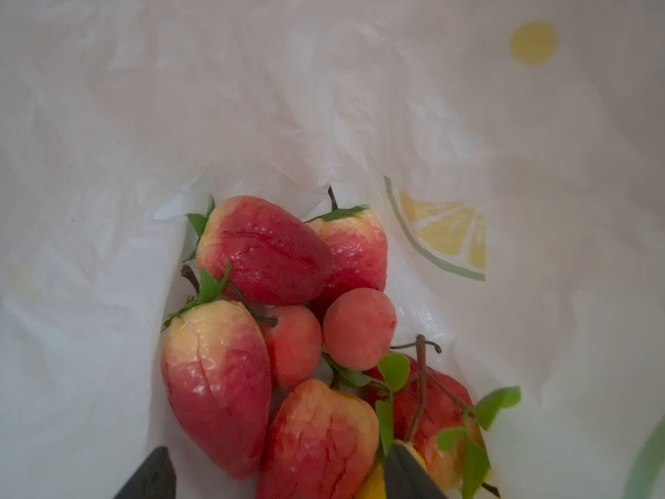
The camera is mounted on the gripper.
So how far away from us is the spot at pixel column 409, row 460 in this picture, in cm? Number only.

8.8

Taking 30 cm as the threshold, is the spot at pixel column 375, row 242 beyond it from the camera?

no

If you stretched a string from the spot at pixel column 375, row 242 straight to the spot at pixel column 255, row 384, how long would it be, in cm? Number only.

10.4

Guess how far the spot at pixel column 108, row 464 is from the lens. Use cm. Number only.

14.1

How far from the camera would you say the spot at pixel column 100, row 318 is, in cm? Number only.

16.4

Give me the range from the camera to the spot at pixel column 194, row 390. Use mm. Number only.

140

